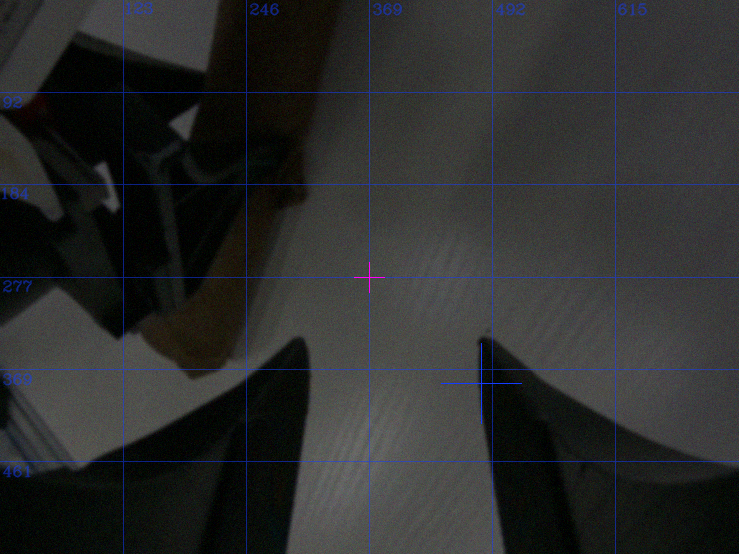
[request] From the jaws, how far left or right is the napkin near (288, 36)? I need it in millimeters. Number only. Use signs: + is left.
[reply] +38
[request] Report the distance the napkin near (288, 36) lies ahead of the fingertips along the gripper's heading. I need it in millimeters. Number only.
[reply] 119
